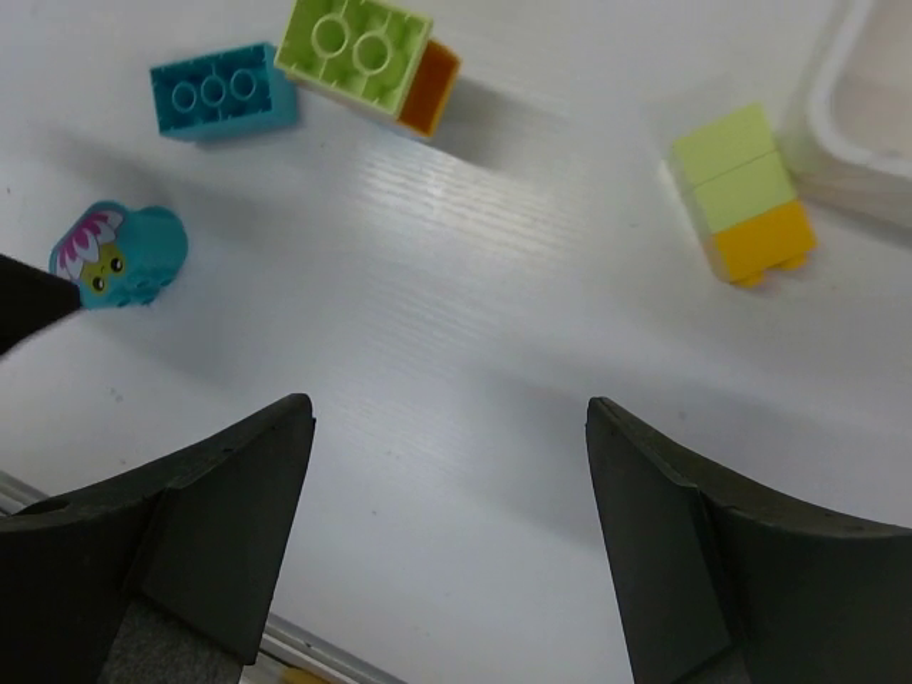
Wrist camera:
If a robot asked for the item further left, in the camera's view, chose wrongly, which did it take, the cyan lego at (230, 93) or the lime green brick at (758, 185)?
the lime green brick
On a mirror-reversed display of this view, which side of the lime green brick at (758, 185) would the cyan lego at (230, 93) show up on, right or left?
right
